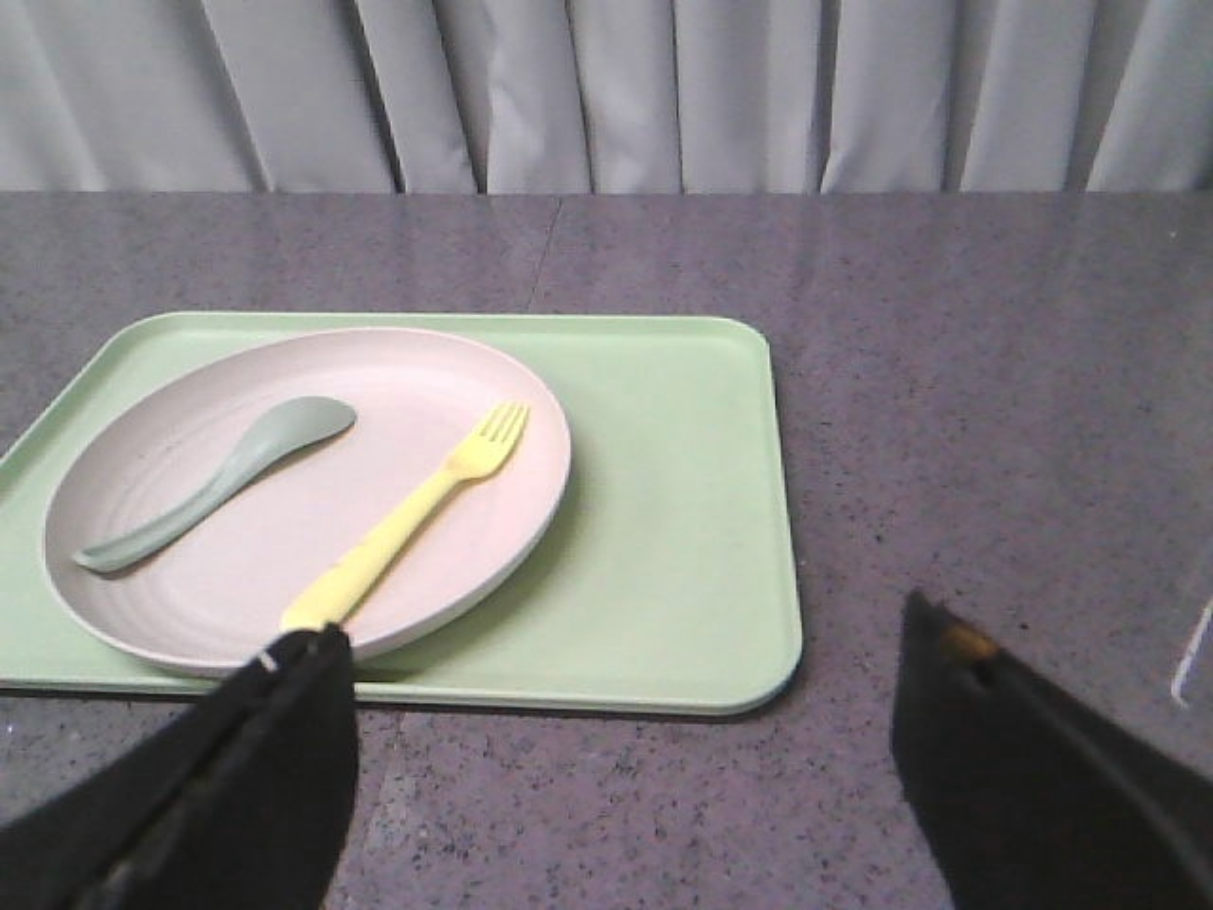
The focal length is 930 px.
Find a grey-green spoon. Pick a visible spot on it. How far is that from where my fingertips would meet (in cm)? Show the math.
Where the fingertips would meet: pixel (624, 689), depth ≈ 11.7 cm
Grey-green spoon: pixel (292, 425), depth ≈ 46.1 cm
Forward = object depth - fingertip depth = 46.1 - 11.7 = 34.4 cm
Right of the fingertips ≈ -15.5 cm
Down from the fingertips ≈ -3.6 cm
Straight-line distance = sqrt(forward^2 + right^2 + down^2) = sqrt(34.4^2 + (-15.5)^2 + (-3.6)^2) = 37.9 cm
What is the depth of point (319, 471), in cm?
45.8
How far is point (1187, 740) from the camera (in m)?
0.328
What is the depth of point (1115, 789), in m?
0.074
